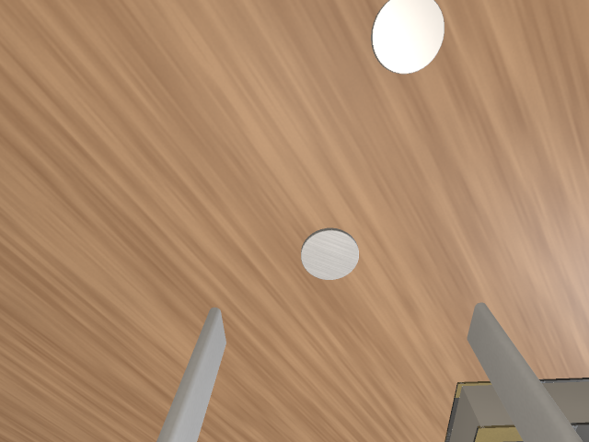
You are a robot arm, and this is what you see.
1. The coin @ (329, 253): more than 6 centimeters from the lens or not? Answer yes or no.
Yes.
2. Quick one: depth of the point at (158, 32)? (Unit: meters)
Roughly 0.096 meters.
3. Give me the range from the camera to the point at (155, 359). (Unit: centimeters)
Roughly 15.2 centimeters.
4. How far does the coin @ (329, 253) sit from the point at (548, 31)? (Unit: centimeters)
Roughly 9.4 centimeters.
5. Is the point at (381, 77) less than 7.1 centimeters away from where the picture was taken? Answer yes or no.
No.
